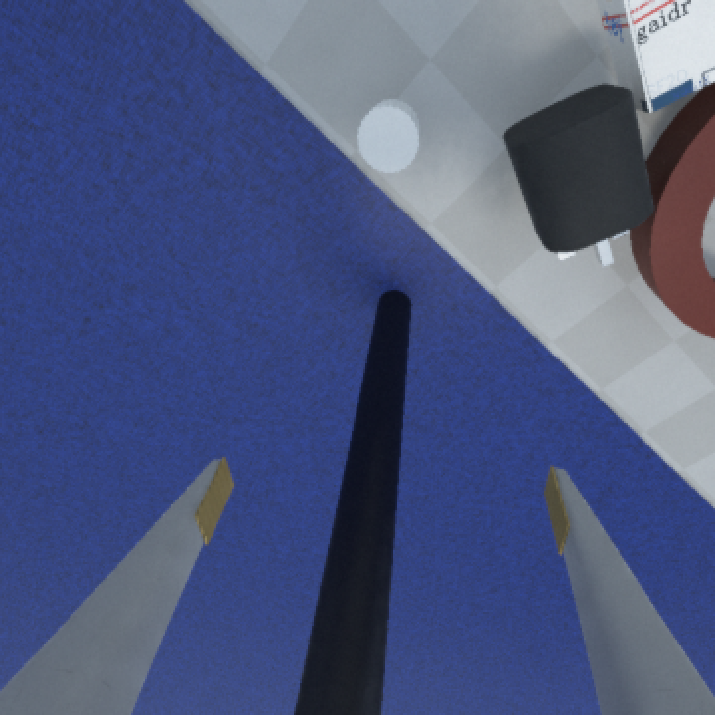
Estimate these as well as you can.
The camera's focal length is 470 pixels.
Prompt: From the wrist camera view, how far is the plug from the fingertips? Reply in plain English.
Response: Looks like 11.3 centimeters.

Prompt: Lateral offset direction of pixel [694, 193] relative to the TCP: left or right? Reply in plain English.
Response: Going by the photo, right.

Prompt: Am I, at my fingertips, closer than 20 centimeters to the cap? (yes/no)
Response: yes

